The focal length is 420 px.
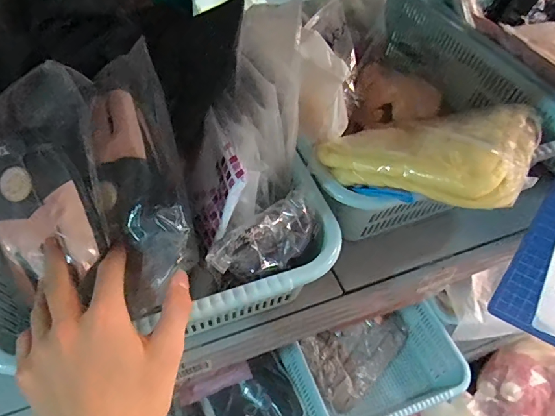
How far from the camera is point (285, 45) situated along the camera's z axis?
397mm

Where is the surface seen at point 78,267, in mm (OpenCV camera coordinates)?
(-160, 48, 333)

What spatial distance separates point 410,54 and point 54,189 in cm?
53.1

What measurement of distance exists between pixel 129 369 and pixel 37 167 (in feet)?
0.623

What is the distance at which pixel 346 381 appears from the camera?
876 mm

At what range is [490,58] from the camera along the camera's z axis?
1.841 feet

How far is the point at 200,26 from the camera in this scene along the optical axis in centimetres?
53.1

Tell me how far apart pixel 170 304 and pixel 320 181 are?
0.197 metres

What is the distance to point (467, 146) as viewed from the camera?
381mm

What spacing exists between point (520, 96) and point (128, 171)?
1.545ft

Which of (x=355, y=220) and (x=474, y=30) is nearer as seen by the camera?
(x=355, y=220)

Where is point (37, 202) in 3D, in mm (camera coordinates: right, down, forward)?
(-202, -4, 347)

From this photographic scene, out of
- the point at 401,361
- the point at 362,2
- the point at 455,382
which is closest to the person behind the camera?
the point at 362,2

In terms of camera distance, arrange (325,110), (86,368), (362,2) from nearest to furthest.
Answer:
(86,368) → (325,110) → (362,2)

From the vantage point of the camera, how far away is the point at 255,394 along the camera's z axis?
0.836m

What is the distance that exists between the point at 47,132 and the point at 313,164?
250 mm

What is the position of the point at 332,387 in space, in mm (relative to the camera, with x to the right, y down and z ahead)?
(112, 371, 863)

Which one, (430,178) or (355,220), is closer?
(430,178)

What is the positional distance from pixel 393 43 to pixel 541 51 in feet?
0.722

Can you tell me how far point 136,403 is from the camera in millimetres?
272

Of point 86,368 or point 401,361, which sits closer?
point 86,368

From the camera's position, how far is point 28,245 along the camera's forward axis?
1.171 feet

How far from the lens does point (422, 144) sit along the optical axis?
0.406 m
